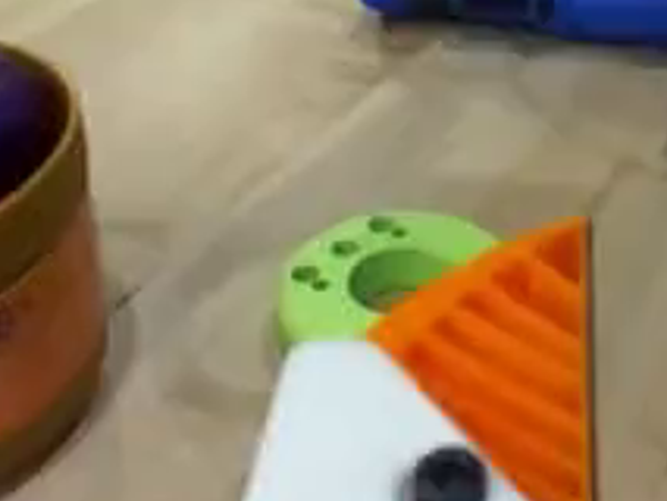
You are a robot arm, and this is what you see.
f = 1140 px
How far does point (x=530, y=389) lie from the point of view of this shot? Round it. Tell me briefly.
Roughly 0.15 metres.
Need the camera-distance difference: point (x=380, y=201) minus point (x=211, y=421). Round it. Tell me briefly.
by 0.09 metres
which one closer to camera, point (x=145, y=439) or point (x=145, y=280)? Answer in a sentence.
It's point (x=145, y=439).
How far from the camera would you say point (x=95, y=167) is? Round it. Answer in a sentence.
Point (x=95, y=167) sits about 0.53 metres away.
Depth estimate for point (x=7, y=139), please. Round it. Tell me briefly.
Roughly 0.39 metres.
